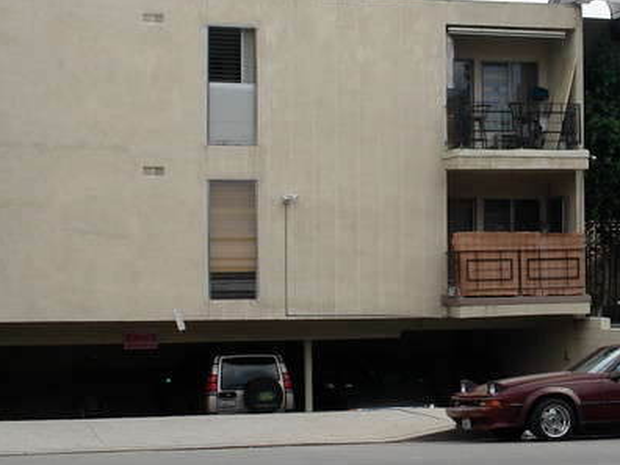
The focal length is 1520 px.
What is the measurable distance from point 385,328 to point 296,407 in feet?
7.49

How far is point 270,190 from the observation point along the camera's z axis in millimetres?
26164

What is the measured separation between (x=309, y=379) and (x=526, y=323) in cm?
430

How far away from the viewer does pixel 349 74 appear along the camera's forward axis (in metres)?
26.3

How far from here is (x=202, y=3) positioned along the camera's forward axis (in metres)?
25.9

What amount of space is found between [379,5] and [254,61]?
2.39m

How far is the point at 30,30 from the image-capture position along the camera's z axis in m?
25.4

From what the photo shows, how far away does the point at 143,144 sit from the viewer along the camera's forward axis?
2573 centimetres

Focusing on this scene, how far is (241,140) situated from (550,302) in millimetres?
5952

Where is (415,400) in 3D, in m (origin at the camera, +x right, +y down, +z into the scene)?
(1.98, 3.09, 28.44)

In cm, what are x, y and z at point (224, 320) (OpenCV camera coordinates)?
(-142, 147, 2642)

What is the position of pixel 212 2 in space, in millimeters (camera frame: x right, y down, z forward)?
(-1642, -3894, 25892)

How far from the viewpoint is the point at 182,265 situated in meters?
26.1

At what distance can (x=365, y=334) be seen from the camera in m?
27.7

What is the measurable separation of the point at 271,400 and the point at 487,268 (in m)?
4.25

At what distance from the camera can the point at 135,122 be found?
25689 millimetres

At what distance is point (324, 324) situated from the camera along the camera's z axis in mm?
27390

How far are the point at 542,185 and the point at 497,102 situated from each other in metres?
1.82
